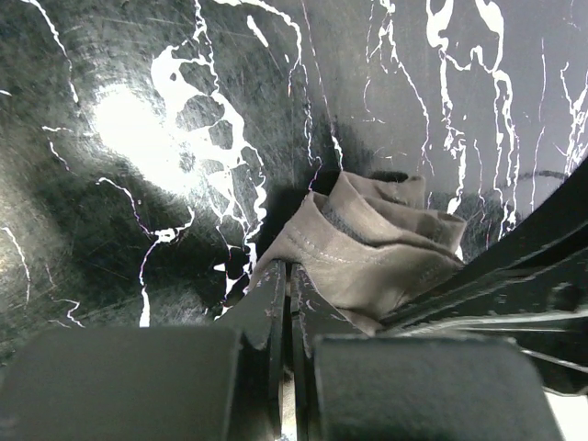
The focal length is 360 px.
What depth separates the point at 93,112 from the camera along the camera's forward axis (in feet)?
0.341

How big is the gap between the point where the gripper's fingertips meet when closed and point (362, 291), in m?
0.036

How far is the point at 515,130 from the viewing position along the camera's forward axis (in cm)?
23.6

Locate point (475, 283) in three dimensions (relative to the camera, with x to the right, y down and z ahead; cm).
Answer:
(6.7, 2.2, 13.3)

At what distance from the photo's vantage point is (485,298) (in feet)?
0.422

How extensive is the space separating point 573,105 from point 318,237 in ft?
0.863

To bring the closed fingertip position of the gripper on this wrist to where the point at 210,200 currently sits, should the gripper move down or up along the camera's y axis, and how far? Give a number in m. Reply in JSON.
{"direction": "up", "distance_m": 0.028}

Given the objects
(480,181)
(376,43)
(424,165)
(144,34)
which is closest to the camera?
(144,34)

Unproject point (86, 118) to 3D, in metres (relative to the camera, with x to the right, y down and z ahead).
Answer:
(-0.061, -0.031, 0.103)

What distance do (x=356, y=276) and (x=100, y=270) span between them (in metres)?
0.099

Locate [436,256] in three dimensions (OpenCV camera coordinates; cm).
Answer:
(6.3, 1.5, 16.0)

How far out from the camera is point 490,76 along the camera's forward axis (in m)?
0.205

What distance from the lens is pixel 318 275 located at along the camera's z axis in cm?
12.6

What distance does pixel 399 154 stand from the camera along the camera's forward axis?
180mm

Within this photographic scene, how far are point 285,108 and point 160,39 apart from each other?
0.161ft

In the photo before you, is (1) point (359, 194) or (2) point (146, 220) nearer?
(2) point (146, 220)

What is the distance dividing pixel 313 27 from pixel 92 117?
0.281ft

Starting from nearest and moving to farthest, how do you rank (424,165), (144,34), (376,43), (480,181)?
(144,34) < (376,43) < (424,165) < (480,181)

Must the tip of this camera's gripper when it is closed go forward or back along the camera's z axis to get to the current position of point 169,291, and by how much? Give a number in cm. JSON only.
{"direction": "back", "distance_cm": 1.8}

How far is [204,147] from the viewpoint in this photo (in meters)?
0.125

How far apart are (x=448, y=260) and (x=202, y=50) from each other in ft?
0.436

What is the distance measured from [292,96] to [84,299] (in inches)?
4.04

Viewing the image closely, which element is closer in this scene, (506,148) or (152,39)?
(152,39)

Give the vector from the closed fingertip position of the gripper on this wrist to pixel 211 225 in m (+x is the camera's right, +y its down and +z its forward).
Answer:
(-0.029, -0.019, -0.016)

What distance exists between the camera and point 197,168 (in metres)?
0.125

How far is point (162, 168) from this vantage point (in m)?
0.119

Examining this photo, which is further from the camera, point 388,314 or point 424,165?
point 424,165
